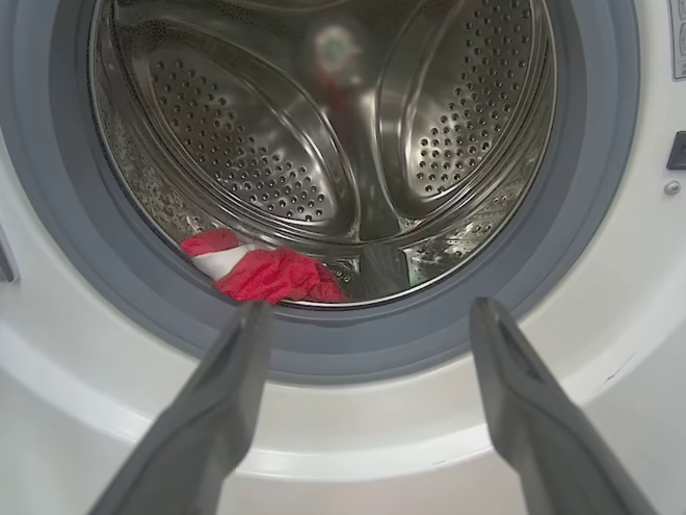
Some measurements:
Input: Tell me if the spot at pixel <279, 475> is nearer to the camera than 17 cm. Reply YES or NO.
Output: NO.
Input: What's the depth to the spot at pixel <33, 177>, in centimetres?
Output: 27 cm from the camera.
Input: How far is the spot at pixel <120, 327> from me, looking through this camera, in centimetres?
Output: The camera is 33 cm from the spot at pixel <120, 327>.
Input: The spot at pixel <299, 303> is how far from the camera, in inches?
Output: About 15 in.
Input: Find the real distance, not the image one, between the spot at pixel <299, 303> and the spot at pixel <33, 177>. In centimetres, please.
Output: 20 cm
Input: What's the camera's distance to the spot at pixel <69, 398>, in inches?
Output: That's 14 in.
